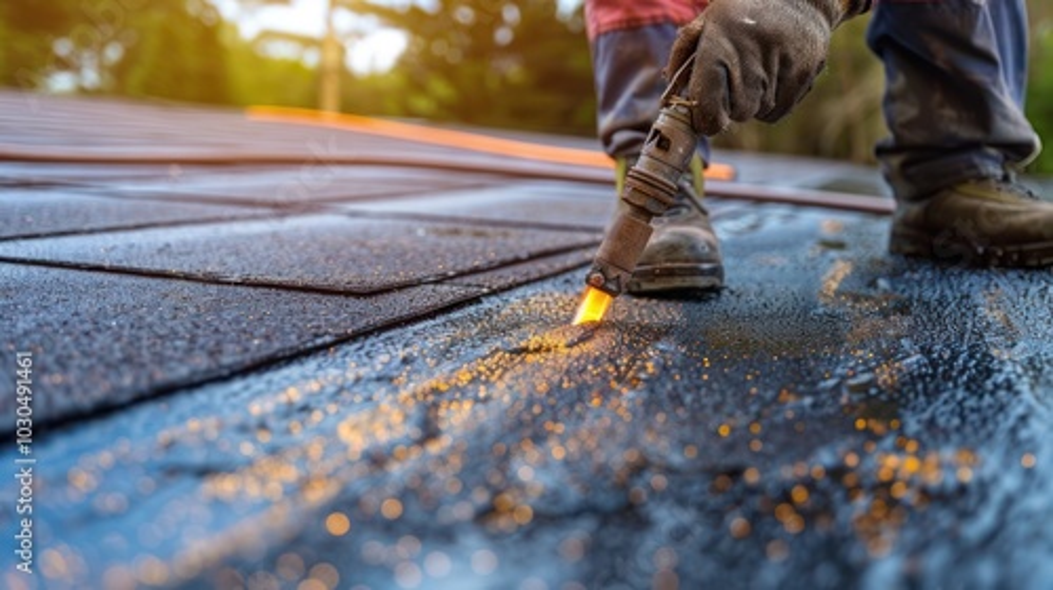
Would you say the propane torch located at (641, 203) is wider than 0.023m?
Yes
